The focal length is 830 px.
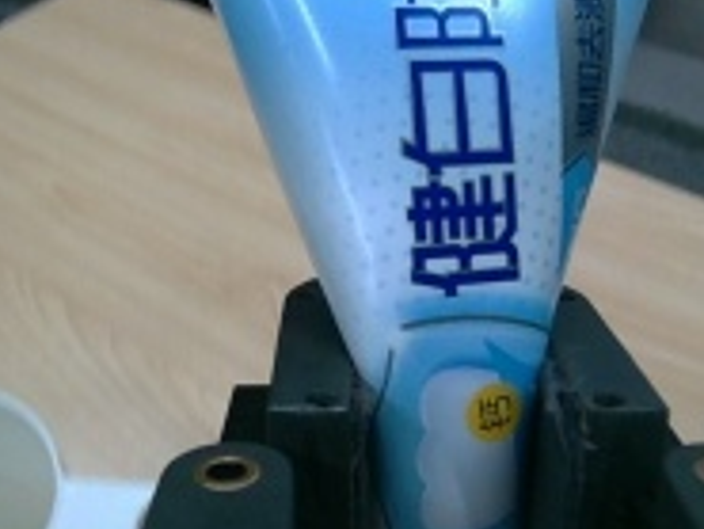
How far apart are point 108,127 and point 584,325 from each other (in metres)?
0.429

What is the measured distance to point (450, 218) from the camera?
0.081 meters

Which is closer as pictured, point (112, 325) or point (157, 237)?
point (112, 325)

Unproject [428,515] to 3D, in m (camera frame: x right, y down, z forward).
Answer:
(0.008, 0.026, 0.085)

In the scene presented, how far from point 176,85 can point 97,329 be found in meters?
0.193

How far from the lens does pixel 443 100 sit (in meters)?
0.079

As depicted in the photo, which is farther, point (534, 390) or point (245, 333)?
point (245, 333)

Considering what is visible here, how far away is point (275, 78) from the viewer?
3.19 inches

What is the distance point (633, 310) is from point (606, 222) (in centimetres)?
5.8

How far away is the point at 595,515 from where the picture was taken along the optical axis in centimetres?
7.6

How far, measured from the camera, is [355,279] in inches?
3.23

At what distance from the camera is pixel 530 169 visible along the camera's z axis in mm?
81

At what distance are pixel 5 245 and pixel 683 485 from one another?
1.296 feet

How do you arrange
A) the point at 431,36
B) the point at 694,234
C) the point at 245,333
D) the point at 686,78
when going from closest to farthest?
the point at 431,36 → the point at 245,333 → the point at 694,234 → the point at 686,78

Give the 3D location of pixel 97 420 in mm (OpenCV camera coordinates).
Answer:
(-104, 64, 336)

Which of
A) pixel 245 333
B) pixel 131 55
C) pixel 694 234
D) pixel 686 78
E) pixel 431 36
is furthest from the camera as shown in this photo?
pixel 686 78

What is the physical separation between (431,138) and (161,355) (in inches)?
11.76

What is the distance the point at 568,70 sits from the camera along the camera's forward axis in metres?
0.081

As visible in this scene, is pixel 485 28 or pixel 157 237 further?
pixel 157 237

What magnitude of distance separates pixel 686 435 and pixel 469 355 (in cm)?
28.0

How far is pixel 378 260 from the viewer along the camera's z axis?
3.20 inches

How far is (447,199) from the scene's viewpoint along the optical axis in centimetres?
8.0

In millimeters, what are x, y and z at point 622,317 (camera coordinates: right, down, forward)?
(122, 24, 370)
